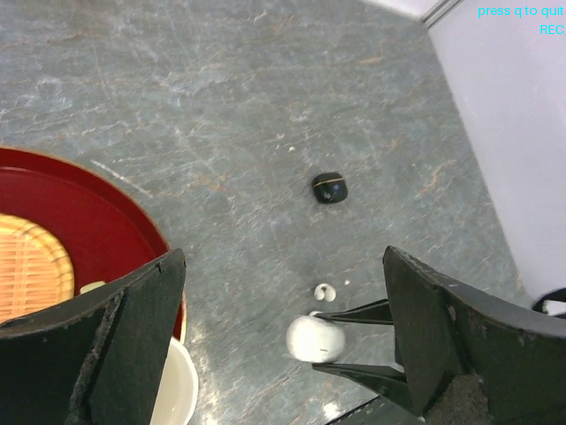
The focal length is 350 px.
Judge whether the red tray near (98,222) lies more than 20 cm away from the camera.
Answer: yes
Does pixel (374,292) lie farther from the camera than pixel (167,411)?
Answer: yes
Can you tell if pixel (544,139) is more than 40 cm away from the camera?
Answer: yes
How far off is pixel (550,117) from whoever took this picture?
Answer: approximately 68 cm
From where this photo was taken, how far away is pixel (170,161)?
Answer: approximately 40 cm
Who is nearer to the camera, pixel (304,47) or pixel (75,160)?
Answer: pixel (75,160)
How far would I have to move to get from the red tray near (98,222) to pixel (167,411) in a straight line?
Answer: approximately 19 cm
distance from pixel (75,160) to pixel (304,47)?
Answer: approximately 40 cm
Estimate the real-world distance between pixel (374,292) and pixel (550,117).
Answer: approximately 53 cm
